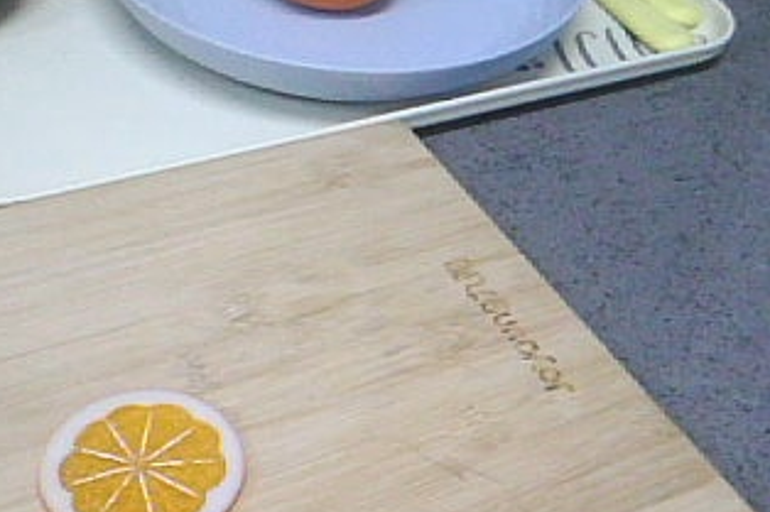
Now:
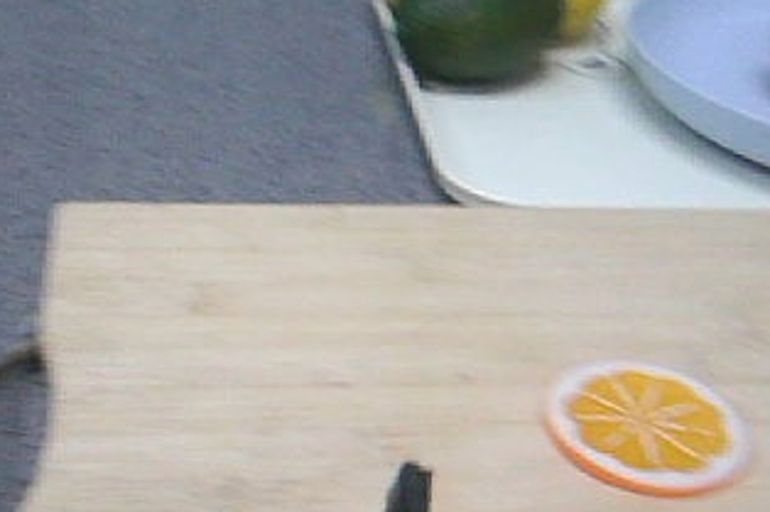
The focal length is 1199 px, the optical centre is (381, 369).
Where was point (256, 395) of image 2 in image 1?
out of view
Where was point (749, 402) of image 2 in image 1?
[244, 406]
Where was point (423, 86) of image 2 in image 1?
out of view
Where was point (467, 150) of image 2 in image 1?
out of view
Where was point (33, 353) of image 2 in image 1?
out of view
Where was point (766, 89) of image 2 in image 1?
out of view
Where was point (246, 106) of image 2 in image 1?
out of view
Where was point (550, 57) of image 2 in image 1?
out of view
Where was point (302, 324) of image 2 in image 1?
out of view
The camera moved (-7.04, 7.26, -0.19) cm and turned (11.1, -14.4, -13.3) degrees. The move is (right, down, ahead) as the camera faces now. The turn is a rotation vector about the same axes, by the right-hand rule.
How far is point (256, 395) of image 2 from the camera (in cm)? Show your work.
In image 1: out of view, so can't triangulate
Depth ≈ 34.2 cm
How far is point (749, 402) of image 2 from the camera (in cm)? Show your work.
In image 1: (244, 406)
Lens distortion: small
With the camera's turn undone = (244, 406) rotated by (-11.1, 14.4, 13.3) degrees = (513, 644)
Disparity in y = 644 - 402 = 242 px
Pixels from centre = 644 - 369 = 275 px
Depth = (focal length * move down - pixels from centre * move ahead) / disparity = (1199 * 7.26 - 275 * (-0.19)) / 242 = (8704.74 - (-52.25)) / 242 = 8756.99 / 242 = 36.2 cm
